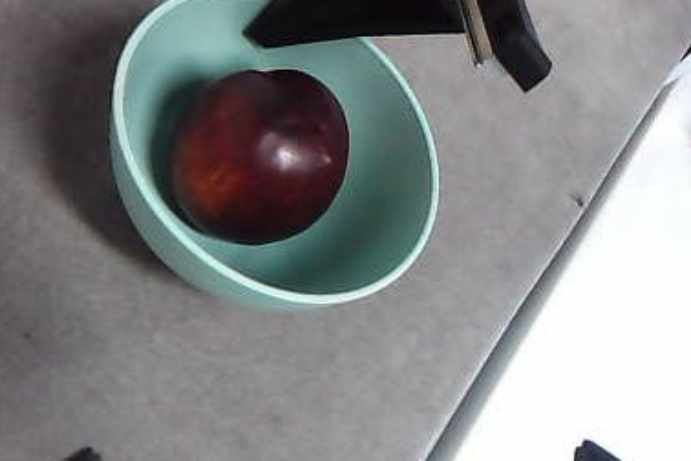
Give me the width of the apple located at (260, 143), please.
A. 9.6 cm
B. 6.1 cm

B.

